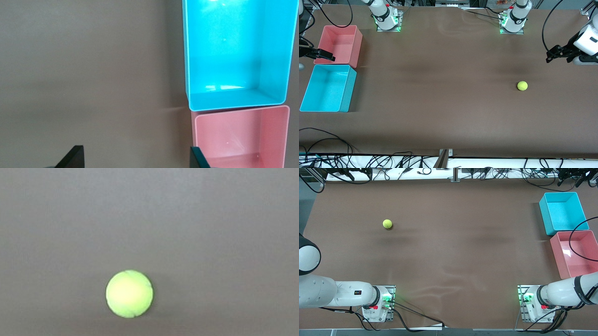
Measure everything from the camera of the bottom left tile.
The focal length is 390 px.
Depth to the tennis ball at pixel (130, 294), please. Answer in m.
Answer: Depth: 0.537 m.
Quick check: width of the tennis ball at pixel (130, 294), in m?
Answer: 0.068 m or so.
